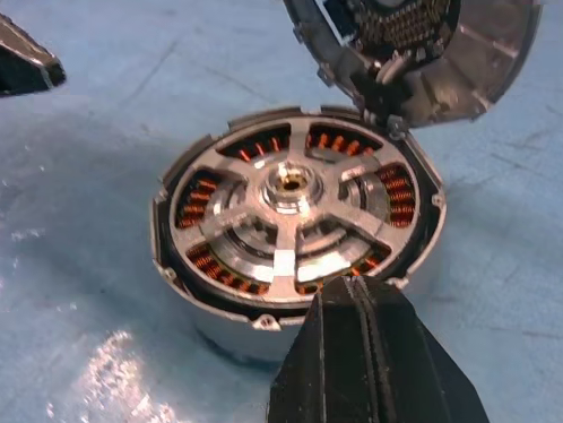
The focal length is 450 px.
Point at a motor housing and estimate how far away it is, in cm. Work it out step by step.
Position in the image: (295, 223)
Endpoints: (174, 290), (416, 142)
Size in pixels = sqrt((416 - 174)^2 + (290 - 142)^2) = 284 px
True size ≈ 9.1 cm
Depth = focal length * true size / size in pixels = 450 * 9.1 / 284 = 14.4 cm
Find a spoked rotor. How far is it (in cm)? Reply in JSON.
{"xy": [288, 195], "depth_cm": 14.1}
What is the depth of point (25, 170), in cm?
21.1
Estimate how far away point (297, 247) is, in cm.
13.4
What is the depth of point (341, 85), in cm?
16.2
